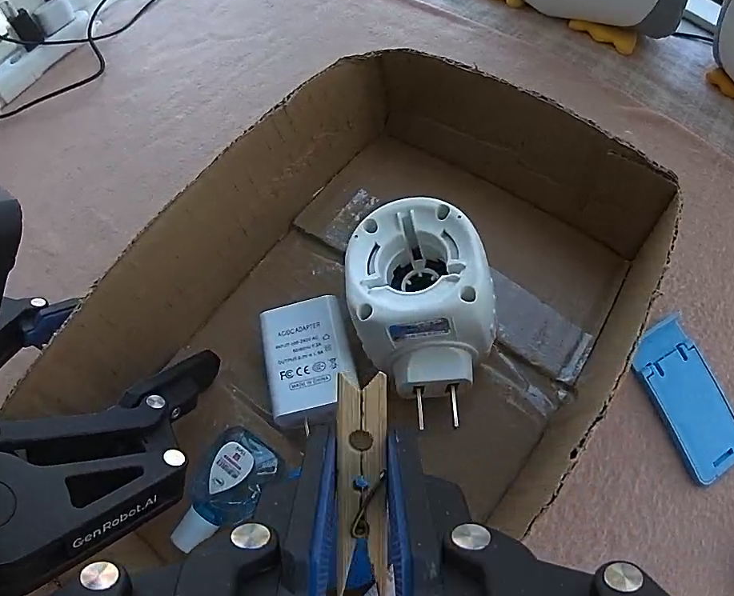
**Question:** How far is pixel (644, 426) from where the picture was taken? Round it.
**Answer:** 19 centimeters.

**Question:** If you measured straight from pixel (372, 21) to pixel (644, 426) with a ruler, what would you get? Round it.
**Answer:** It's about 33 centimeters.

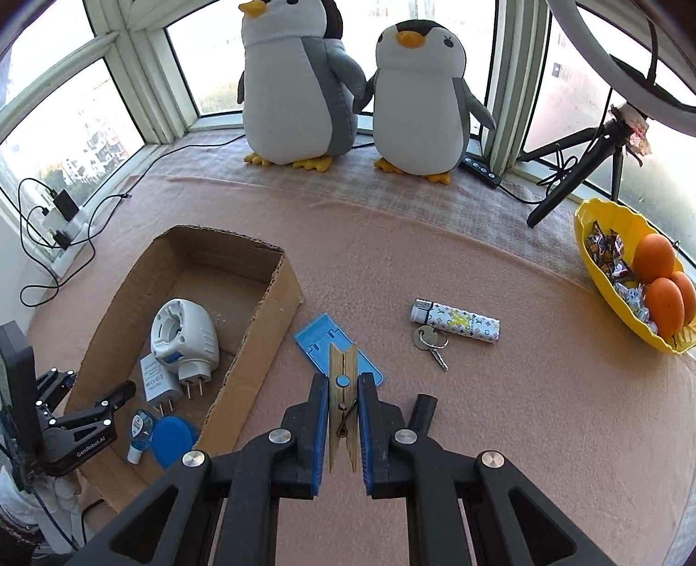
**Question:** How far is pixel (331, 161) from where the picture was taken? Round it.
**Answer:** 39 centimeters.

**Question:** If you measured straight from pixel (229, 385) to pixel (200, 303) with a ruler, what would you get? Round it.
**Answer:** It's about 13 centimeters.

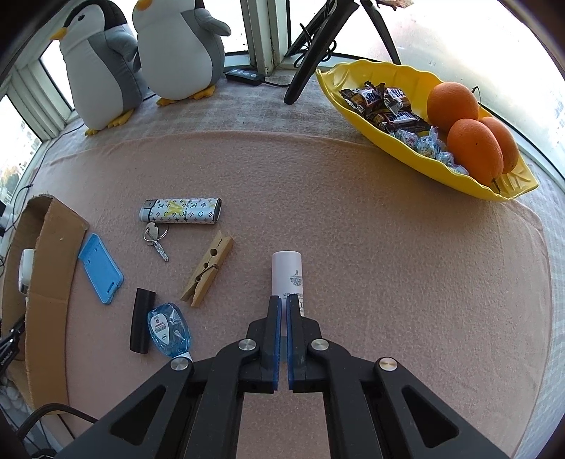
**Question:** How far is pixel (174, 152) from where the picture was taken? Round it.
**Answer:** 21 centimeters.

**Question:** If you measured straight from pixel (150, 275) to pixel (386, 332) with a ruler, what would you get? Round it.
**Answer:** It's about 19 centimeters.

